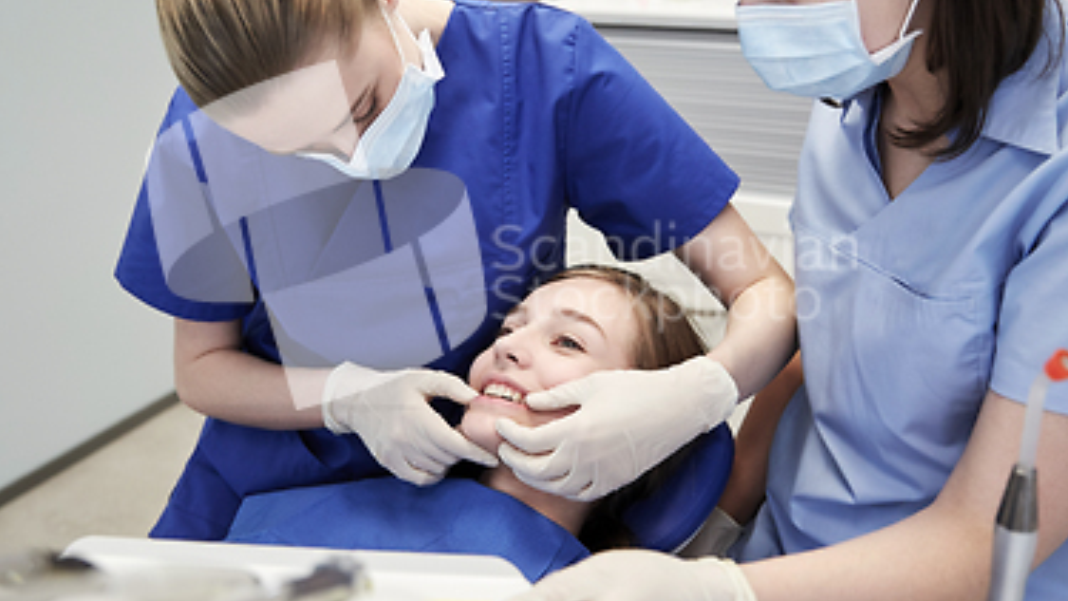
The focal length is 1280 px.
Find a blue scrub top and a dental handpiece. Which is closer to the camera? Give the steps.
Blue scrub top: pixel (459, 186), depth: about 122.1 cm
Dental handpiece: pixel (1018, 536), depth: about 79.7 cm
Comparison: 79.7 < 122.1
Closer to the camera: dental handpiece
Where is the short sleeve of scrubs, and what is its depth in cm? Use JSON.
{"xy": [636, 158], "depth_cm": 125.8}
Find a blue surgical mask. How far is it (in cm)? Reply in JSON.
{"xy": [821, 46], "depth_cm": 104.7}
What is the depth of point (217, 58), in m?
1.02
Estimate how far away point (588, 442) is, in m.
1.11
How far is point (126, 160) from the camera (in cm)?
237.0
